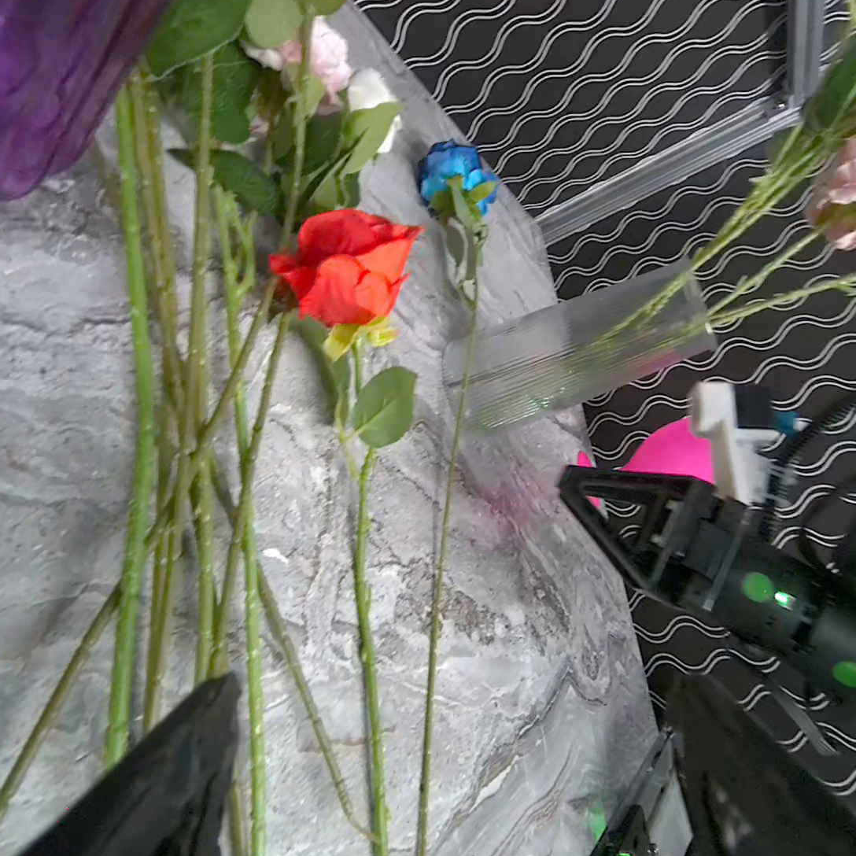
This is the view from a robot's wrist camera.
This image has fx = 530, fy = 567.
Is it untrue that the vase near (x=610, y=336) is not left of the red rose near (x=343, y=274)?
no
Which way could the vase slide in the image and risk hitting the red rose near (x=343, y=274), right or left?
left
